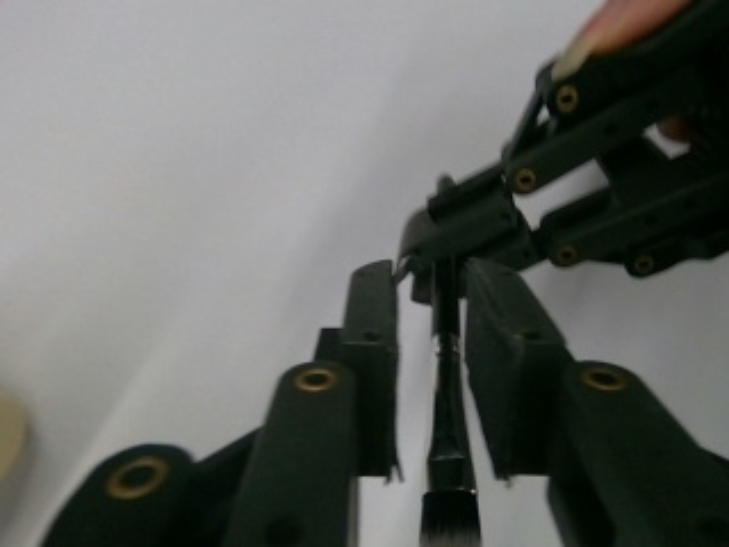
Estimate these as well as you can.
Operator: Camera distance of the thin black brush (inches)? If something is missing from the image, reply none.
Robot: 3.6in.
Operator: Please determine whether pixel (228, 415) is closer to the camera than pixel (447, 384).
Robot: No.
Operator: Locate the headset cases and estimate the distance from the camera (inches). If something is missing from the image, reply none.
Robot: none
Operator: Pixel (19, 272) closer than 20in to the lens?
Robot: Yes.
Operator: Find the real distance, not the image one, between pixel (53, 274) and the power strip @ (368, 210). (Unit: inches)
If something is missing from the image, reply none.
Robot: none
